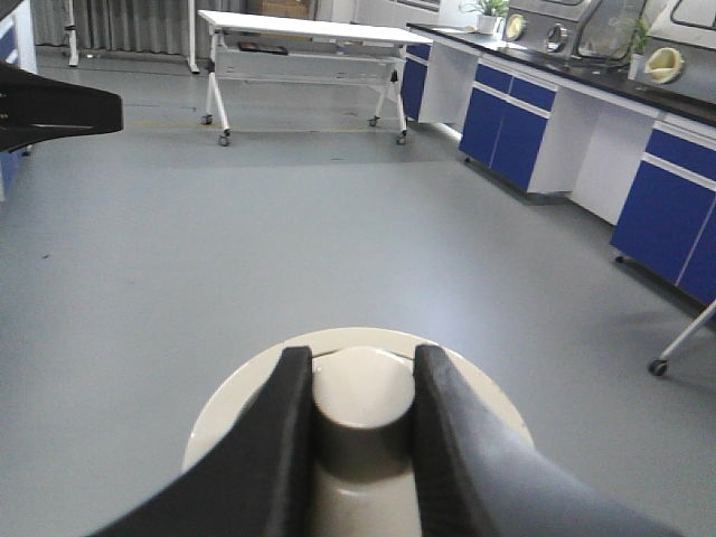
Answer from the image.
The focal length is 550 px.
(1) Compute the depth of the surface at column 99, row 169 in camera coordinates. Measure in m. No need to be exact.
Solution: about 2.94 meters
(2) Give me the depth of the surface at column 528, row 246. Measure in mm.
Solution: about 2743 millimeters
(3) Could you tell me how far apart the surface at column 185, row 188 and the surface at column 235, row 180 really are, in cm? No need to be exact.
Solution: about 30 centimeters
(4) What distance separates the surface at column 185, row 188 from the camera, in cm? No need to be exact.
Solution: about 285 centimeters
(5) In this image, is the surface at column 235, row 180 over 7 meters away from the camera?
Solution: no
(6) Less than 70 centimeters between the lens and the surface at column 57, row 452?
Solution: no
